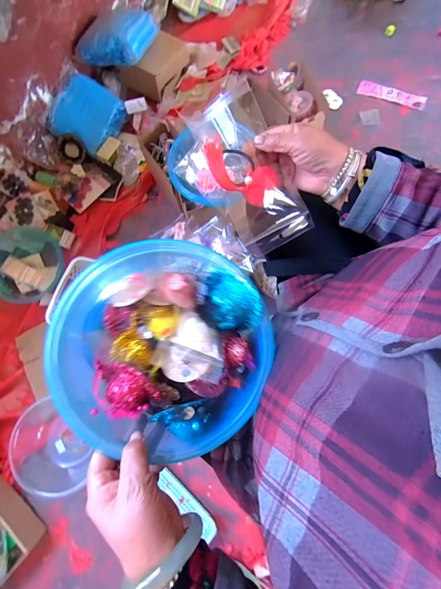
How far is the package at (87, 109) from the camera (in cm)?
93.9
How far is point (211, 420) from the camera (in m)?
0.252
